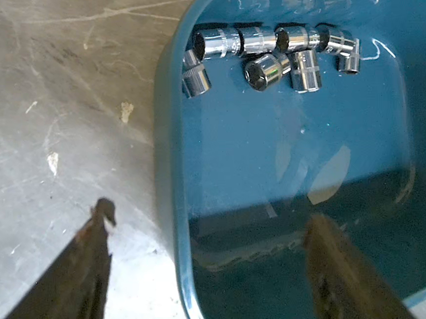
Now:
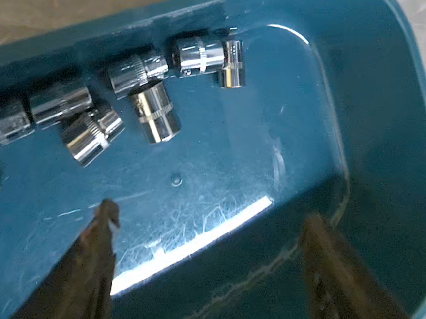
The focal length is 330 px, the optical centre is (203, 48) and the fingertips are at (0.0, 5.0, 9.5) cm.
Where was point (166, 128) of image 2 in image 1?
[313, 81]
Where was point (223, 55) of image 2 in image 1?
[352, 46]
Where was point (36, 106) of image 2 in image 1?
[246, 37]
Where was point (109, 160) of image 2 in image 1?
[273, 94]
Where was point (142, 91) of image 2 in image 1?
[301, 51]
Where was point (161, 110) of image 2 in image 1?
[312, 67]
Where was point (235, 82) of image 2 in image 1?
[354, 67]
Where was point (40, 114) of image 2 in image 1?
[247, 43]
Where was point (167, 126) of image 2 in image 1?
[314, 80]
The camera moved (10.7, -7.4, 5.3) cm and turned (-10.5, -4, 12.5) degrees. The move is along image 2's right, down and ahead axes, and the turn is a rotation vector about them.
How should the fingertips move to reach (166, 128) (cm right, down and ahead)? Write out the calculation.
In image 1: (313, 81)
Lens distortion: small
Corrected for the turn = (313, 81) rotated by (10.5, 4, -12.5) degrees = (338, -7)
Disparity in x = 338 - 166 = 172 px
Pixels from centre = 338 - 203 = 135 px
Depth = (focal length × move right - pixels from centre × move ahead) / disparity = (330 × 10.7 - 135 × 5.3) / 172 = (3531 - 715.5) / 172 = 2815.5 / 172 = 16.4 cm
Right of the camera ≈ -1.9 cm
Down from the camera ≈ 3.7 cm
From the fingertips = (right, down, depth) - fingertips = (-1.9, 3.7, 16.4) - (0.0, 5.0, 9.5) = (-1.9, -1.3, 6.9) cm
Would closing now pinch that exact spot? no
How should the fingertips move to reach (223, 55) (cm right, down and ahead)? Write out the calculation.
In image 1: (352, 46)
Lens distortion: small
Corrected for the turn = (352, 46) rotated by (10.5, 4, -12.5) degrees = (374, -53)
Disparity in x = 374 - 223 = 151 px
Pixels from centre = 374 - 203 = 171 px
Depth = (focal length × move right - pixels from centre × move ahead) / disparity = (330 × 10.7 - 171 × 5.3) / 151 = (3531 - 906.3) / 151 = 2624.7 / 151 = 17.4 cm
Right of the camera = (x - centre x) × depth / focal length = (223 - 203) × 17.4 / 330 = 1.1 cm
Down from the camera = (y - centre y) × depth / focal length = (55 - 48) × 17.4 / 330 = 0.4 cm
From the fingertips = (right, down, depth) - fingertips = (1.1, 0.4, 17.4) - (0.0, 5.0, 9.5) = (1.1, -4.6, 7.9) cm
Would closing now pinch that exact spot? no
